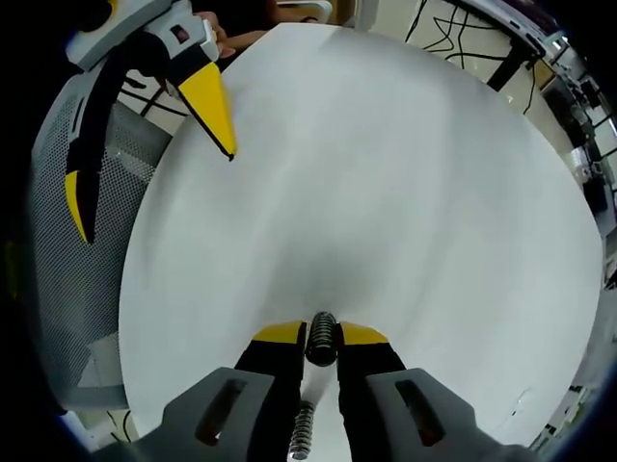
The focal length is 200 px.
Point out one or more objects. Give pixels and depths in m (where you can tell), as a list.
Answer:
- small dark spring [323, 339]: 0.096 m
- grey mesh chair [67, 242]

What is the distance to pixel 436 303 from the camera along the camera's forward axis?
0.442ft

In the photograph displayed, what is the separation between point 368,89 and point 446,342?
0.248 m

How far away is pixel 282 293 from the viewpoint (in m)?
0.141

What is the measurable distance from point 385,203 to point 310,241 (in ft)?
0.206

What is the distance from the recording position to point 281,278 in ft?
0.466

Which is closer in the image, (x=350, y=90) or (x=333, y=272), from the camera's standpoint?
(x=333, y=272)

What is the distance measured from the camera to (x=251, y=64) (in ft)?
0.591

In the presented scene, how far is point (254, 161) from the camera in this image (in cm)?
15.7

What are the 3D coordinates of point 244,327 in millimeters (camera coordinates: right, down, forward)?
(-55, 70, 137)

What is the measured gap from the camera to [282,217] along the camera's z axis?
0.149 meters

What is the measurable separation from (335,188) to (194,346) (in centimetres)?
18.0

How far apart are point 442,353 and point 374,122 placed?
21.2cm

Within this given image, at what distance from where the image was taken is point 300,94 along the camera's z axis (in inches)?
6.57

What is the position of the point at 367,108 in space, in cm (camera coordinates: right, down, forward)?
(4.8, -12.0, 16.2)

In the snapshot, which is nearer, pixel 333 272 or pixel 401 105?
pixel 333 272

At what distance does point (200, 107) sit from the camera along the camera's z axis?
7.3cm
